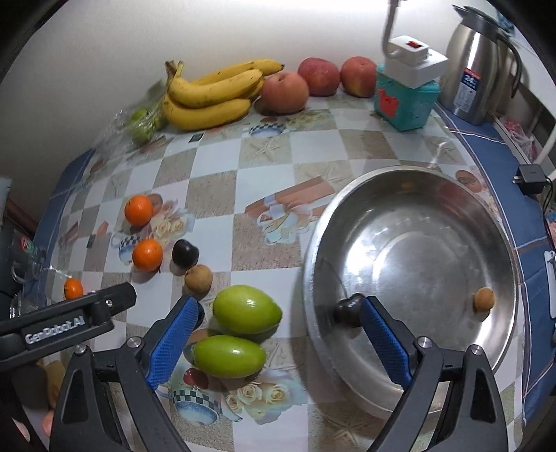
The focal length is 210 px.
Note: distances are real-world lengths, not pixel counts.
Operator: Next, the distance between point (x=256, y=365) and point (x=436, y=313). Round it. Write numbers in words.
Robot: Six inches.
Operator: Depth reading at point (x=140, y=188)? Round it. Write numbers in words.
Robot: Eleven inches.
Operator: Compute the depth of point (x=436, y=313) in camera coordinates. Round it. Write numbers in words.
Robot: Six inches.
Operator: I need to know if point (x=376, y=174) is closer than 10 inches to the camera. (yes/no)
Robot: Yes.
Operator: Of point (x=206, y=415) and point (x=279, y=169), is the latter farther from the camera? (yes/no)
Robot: Yes.
